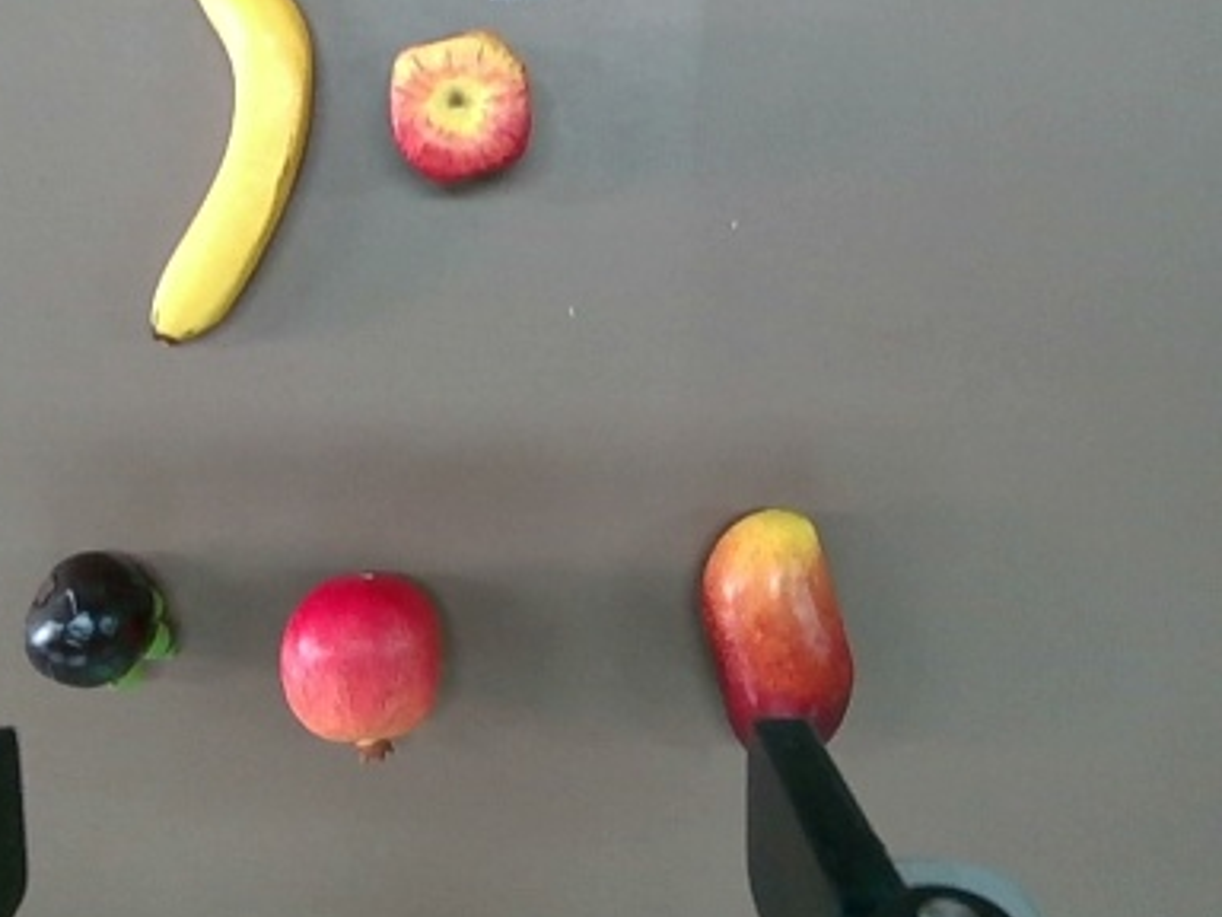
Question: What distance is the long yellow banana from the camera at in inches?
Answer: 22.2

Question: How broad is the red pomegranate in inches?
Answer: 2.9

Question: Report the depth value at the red pomegranate. I need it in inches.
Answer: 21.7

